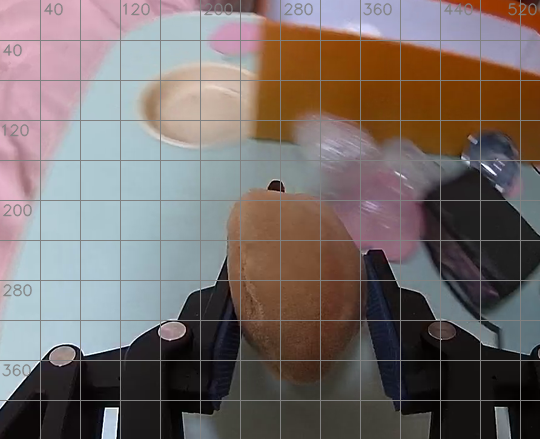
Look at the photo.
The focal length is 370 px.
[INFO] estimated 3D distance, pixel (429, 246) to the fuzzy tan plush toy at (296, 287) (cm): 9.6
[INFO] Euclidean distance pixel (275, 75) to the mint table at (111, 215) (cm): 9.6
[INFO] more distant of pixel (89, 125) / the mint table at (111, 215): pixel (89, 125)
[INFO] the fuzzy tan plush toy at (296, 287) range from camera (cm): 8.6
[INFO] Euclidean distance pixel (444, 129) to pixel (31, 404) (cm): 20.4
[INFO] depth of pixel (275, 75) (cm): 15.5
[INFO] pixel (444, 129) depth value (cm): 17.8
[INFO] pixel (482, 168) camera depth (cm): 17.3
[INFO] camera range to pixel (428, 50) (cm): 13.8
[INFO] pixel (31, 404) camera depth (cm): 5.7
